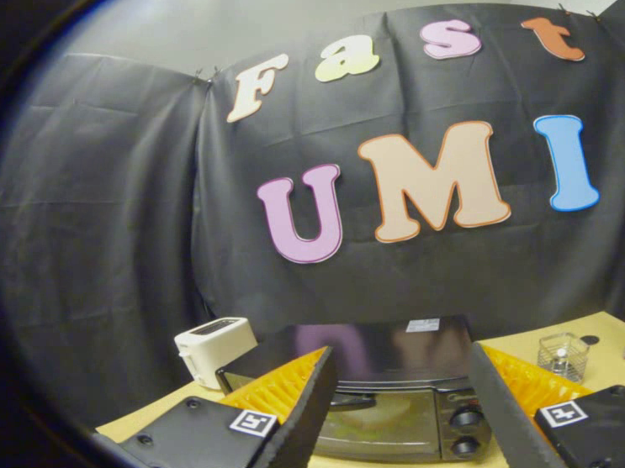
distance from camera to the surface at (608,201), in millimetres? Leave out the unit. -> 395
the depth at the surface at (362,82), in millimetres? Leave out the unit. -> 717
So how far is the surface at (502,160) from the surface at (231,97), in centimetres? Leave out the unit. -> 104.6
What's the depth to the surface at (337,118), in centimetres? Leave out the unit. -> 75.6
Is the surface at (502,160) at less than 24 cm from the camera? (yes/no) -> no
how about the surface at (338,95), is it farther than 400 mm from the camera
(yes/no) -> yes
